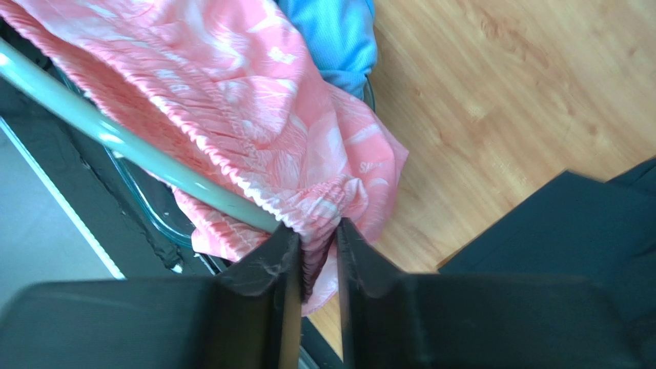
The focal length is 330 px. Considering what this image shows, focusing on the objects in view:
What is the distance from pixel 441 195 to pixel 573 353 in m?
0.350

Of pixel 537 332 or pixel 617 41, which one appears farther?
pixel 617 41

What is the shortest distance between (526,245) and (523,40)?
0.706ft

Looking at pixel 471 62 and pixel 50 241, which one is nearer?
pixel 471 62

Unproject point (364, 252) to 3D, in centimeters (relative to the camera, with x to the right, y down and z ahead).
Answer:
(1.2, 2.0, 9.6)

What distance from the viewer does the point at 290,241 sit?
0.106 m

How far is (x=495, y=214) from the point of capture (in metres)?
0.355

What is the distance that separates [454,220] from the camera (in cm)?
36.2

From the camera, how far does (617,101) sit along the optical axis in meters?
0.334

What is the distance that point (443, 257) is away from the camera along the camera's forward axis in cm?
36.5

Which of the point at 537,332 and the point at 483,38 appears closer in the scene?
the point at 537,332

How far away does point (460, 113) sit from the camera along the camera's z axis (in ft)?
1.168

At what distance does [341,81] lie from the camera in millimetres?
267

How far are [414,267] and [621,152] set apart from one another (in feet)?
0.794

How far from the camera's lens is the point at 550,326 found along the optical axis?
3.1 cm

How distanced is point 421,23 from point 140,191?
13.46 inches

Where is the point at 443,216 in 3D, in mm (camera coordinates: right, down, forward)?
(131, 36, 363)
